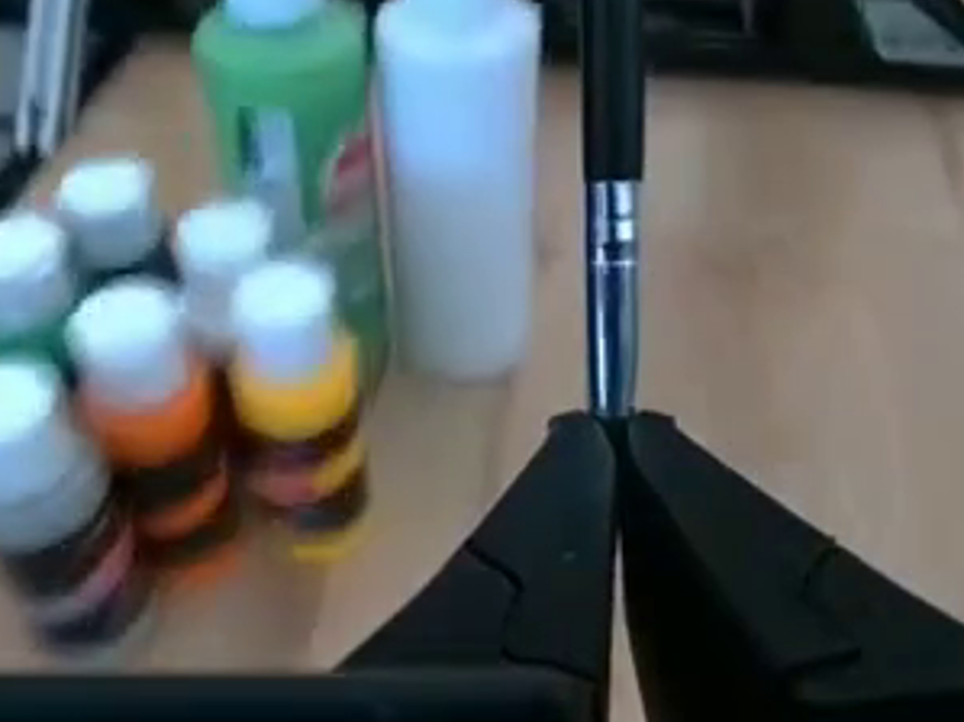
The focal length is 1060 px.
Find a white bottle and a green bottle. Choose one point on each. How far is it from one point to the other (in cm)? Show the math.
White bottle: at (459, 30), depth ≈ 30.0 cm
Green bottle: at (282, 49), depth ≈ 29.3 cm
Gap across the image ≈ 5.0 cm
Depth gap = 30.0 - 29.3 = 0.7 cm
Distance = sqrt(gap across the image^2 + depth gap^2) = sqrt(5.0^2 + 0.7^2) = 5.0 cm
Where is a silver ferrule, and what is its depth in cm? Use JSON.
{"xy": [610, 195], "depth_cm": 11.1}
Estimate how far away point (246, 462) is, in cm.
31.0
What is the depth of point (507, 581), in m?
0.069
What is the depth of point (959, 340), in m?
0.406
